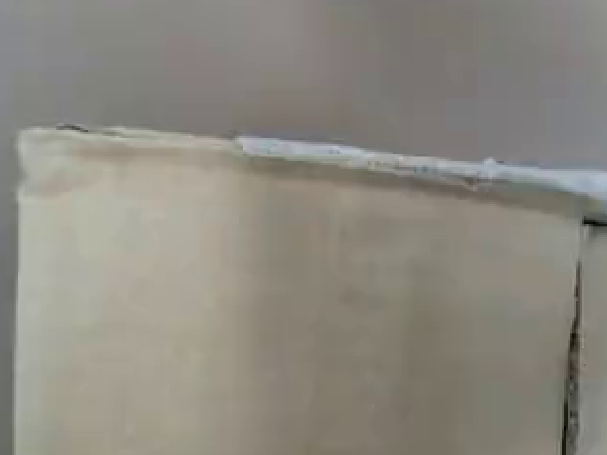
Is the spot at column 127, row 273 less than 30 centimeters away from where the picture was taken?
A) Yes
B) No
A
Camera-to-spot at column 249, row 100 range?
A) 18.2 centimeters
B) 130.0 centimeters
C) 67.5 centimeters
D) 35.1 centimeters
D
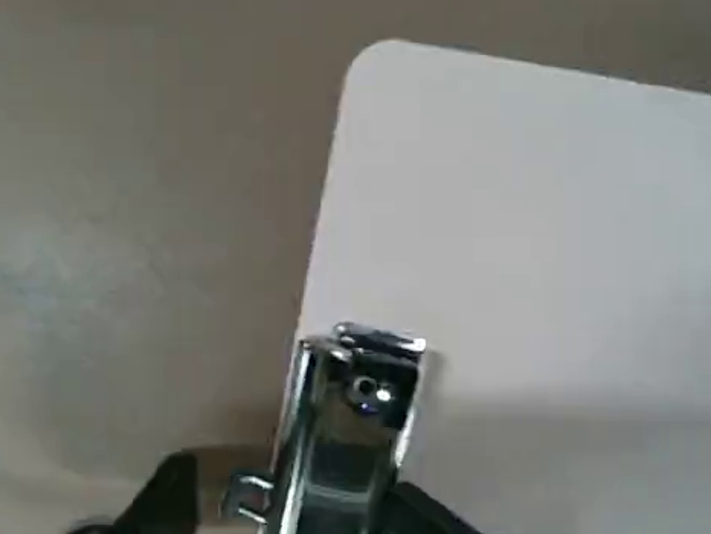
Is the spot at column 536, row 328 less than 6 centimeters away from where the picture was taken?
A) No
B) Yes
A
Camera-to-spot at column 3, row 200 range?
A) 14.5 centimeters
B) 30.4 centimeters
A
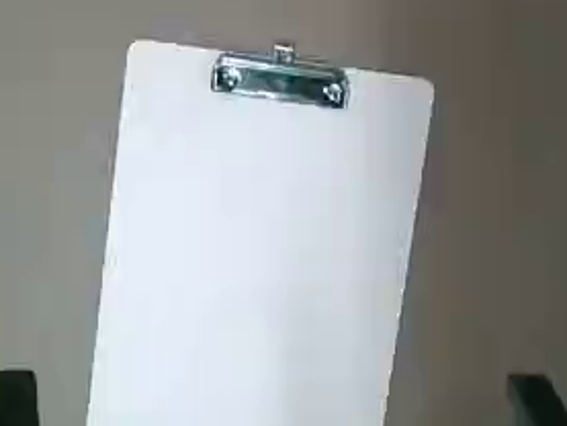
Is the spot at column 455, row 21 less than 40 centimeters away from where the picture was taken?
A) No
B) Yes
A
Camera-to-spot at column 222, row 390 range?
A) 18.5 centimeters
B) 113.7 centimeters
C) 62.1 centimeters
D) 33.9 centimeters
C
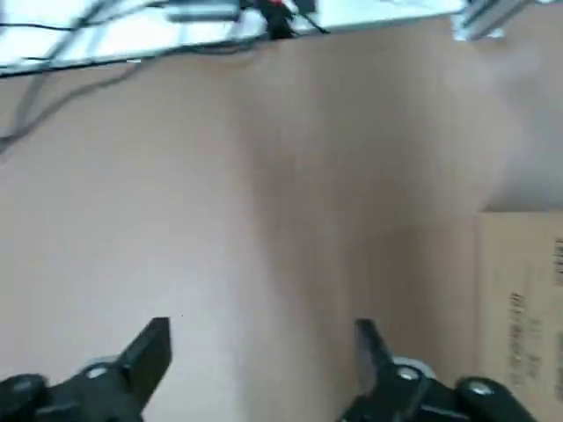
Is the spot at column 343, row 349 less than 20 centimeters away from where the picture was taken?
A) Yes
B) No
B
Camera-to-spot at column 8, row 301 range?
A) 45.5 centimeters
B) 133.7 centimeters
C) 78.0 centimeters
D) 229.2 centimeters
A
